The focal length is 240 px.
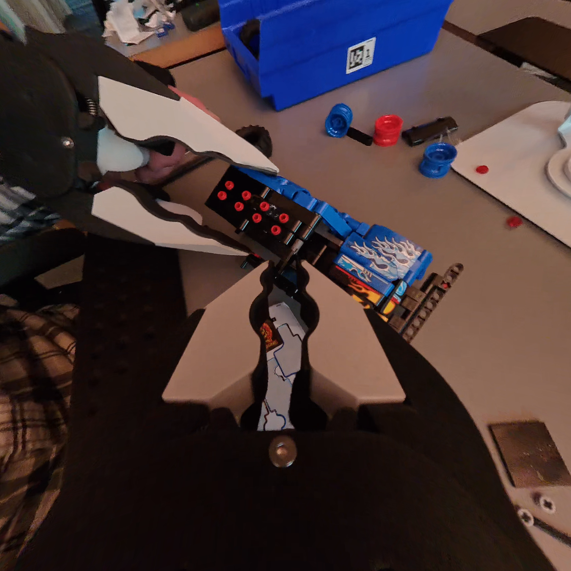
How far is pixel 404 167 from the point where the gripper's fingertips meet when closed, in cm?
21.9

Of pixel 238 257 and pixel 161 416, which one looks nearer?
pixel 161 416

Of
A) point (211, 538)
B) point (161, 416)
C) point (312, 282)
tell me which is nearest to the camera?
point (211, 538)

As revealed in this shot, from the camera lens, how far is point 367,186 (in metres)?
0.270

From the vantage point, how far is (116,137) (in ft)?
0.504

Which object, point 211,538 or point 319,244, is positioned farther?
point 319,244

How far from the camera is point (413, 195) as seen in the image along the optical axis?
25.5 centimetres

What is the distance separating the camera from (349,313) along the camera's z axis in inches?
3.63

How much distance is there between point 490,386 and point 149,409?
0.213 meters

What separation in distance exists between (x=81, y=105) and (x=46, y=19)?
5.317 m

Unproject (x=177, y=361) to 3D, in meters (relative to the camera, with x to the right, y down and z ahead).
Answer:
(-0.033, 0.023, 0.073)

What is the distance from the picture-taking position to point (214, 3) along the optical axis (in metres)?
0.471

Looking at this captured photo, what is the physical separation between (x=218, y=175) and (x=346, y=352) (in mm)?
316

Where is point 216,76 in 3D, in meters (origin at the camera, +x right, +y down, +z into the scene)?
(-0.129, -0.390, 0.448)

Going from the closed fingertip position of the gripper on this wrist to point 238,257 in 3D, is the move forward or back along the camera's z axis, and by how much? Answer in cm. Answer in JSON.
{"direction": "forward", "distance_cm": 10.0}

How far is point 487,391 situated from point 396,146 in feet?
0.900

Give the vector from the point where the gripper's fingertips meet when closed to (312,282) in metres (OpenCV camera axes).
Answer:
(0.012, 0.014, -0.042)

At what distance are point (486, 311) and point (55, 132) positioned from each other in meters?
0.311

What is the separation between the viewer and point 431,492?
0.144ft

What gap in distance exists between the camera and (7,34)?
0.119 meters

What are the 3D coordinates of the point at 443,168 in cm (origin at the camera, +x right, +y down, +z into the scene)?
(16.6, -12.3, 25.2)

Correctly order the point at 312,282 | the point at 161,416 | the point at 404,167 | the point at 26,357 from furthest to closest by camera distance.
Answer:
the point at 404,167 → the point at 26,357 → the point at 312,282 → the point at 161,416

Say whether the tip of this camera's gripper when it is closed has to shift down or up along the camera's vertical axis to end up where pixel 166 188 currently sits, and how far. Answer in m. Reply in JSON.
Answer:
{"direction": "up", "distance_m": 0.117}

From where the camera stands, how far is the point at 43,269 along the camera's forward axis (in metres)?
0.426

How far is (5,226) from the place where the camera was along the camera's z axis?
24.6 centimetres

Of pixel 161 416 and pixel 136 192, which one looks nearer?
pixel 161 416

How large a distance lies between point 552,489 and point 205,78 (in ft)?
2.211
